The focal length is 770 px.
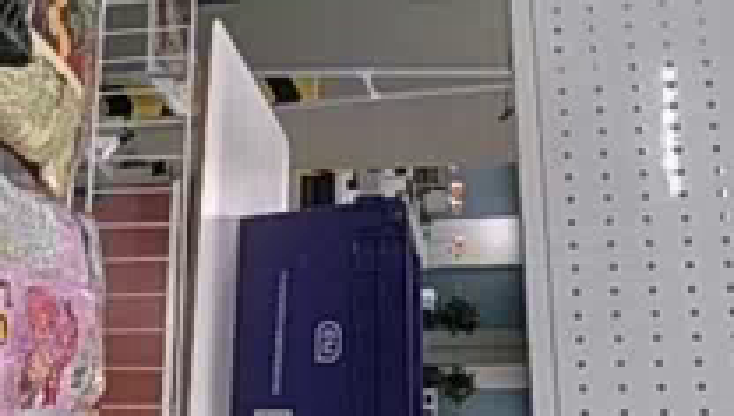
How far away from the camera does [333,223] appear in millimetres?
1420

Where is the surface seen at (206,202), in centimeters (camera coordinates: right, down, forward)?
(-27.8, -0.8, 131.8)

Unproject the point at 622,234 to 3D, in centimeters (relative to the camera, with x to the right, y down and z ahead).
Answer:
(17.0, 1.8, 51.7)

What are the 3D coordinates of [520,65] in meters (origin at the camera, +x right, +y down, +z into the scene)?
(0.109, -0.102, 0.561)

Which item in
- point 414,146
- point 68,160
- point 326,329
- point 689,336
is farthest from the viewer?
point 414,146

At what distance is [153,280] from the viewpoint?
1422 mm

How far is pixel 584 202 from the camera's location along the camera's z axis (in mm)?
526

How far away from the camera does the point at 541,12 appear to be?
22.48 inches

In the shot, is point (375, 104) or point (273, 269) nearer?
point (273, 269)

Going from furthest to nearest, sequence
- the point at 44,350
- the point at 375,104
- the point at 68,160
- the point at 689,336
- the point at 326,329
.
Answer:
the point at 375,104
the point at 326,329
the point at 68,160
the point at 689,336
the point at 44,350

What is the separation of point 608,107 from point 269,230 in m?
0.981

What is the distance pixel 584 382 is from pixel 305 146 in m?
2.511

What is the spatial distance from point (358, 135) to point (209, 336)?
64.96 inches

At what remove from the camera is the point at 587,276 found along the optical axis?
20.10 inches

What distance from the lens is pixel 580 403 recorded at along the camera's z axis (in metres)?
0.486

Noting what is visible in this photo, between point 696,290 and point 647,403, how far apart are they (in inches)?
3.19

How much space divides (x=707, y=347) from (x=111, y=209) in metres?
1.212

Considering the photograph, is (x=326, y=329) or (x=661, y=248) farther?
(x=326, y=329)

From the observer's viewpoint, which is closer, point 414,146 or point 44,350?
point 44,350

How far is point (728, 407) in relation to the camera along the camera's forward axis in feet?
1.561

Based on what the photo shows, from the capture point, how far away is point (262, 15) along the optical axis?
2.533m

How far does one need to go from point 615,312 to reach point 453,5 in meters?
2.056

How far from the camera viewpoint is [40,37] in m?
0.467
